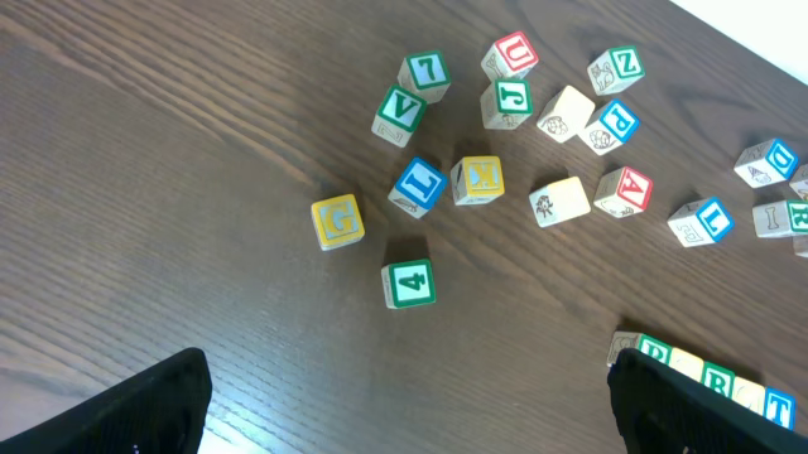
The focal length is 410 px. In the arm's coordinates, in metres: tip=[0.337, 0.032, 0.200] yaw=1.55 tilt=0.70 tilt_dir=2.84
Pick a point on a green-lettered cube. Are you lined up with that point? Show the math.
Green-lettered cube: at (408, 283)
Spot straight below the gripper: (337, 332)
Gap right in the image ≈ 0.043 m
Gap up in the image ≈ 0.034 m
Image right, in the arm's axes = (cos(yaw), sin(yaw)) = (cos(1.55), sin(1.55)) = (0.021, 1.000)
Image up, in the arm's axes = (-sin(yaw), cos(yaw)) = (-1.000, 0.021)
Move = gap right × image right + gap up × image up = 0.043 × (0.021, 1.000) + 0.034 × (-1.000, 0.021) = (-0.033, 0.044) m
Target = tip + move = (0.337, 0.032) + (-0.033, 0.044) = (0.304, 0.076) m
Length of the move = √((-0.033)² + 0.044²) = 0.055 m
Lined up (within 0.02 m)? 0.055 ≥ 0.02, so no
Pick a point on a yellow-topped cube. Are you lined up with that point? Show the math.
Yellow-topped cube: at (335, 212)
Spot straight below the gripper: (337, 332)
Gap right in the image ≈ -0.009 m
Gap up in the image ≈ 0.080 m
Image right, in the arm's axes = (cos(yaw), sin(yaw)) = (cos(1.55), sin(1.55)) = (0.021, 1.000)
Image up, in the arm's axes = (-sin(yaw), cos(yaw)) = (-1.000, 0.021)
Move = gap right × image right + gap up × image up = -0.009 × (0.021, 1.000) + 0.080 × (-1.000, 0.021) = (-0.080, -0.007) m
Target = tip + move = (0.337, 0.032) + (-0.080, -0.007) = (0.257, 0.025) m
Length of the move = √((-0.080)² + (-0.007)²) = 0.080 m
Lined up (within 0.02 m)? 0.080 ≥ 0.02, so no
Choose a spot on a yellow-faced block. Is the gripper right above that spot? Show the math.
Yellow-faced block: at (695, 365)
Spot straight below the gripper: (337, 332)
Gap right in the image ≈ 0.272 m
Gap up in the image ≈ -0.022 m
Image right, in the arm's axes = (cos(yaw), sin(yaw)) = (cos(1.55), sin(1.55)) = (0.021, 1.000)
Image up, in the arm's axes = (-sin(yaw), cos(yaw)) = (-1.000, 0.021)
Move = gap right × image right + gap up × image up = 0.272 × (0.021, 1.000) + (-0.022) × (-1.000, 0.021) = (0.028, 0.272) m
Target = tip + move = (0.337, 0.032) + (0.028, 0.272) = (0.365, 0.304) m
Length of the move = √(0.028² + 0.272²) = 0.273 m
Lined up (within 0.02 m)? 0.273 ≥ 0.02, so no
